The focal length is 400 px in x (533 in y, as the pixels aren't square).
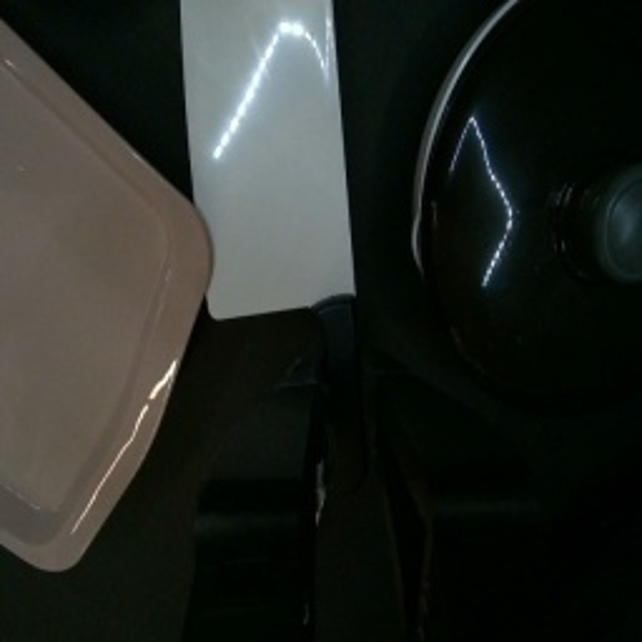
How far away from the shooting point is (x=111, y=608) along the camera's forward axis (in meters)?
0.218

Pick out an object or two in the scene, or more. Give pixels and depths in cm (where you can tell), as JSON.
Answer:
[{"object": "dark pan lid", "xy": [527, 214]}, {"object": "pink tray", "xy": [73, 329], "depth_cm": 18.6}, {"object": "cleaver", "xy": [277, 159]}]

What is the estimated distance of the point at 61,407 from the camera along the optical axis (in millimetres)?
195

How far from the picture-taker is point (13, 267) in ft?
0.585

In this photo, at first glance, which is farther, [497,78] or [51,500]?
[51,500]

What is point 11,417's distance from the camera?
0.642 ft

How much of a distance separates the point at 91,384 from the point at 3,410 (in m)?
0.046

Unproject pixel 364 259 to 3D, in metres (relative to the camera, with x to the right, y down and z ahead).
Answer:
(0.019, -0.020, 0.178)

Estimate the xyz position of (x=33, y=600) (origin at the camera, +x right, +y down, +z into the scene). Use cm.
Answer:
(-16.3, 11.9, 22.0)

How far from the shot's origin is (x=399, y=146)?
168 millimetres

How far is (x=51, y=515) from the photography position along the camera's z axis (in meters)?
0.201

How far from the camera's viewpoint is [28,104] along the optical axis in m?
0.163

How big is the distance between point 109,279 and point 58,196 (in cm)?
3.3

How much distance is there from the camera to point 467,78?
0.133m

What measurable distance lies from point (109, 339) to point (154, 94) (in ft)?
0.287

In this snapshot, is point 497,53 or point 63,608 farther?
point 63,608

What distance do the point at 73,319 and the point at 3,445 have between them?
0.221 ft
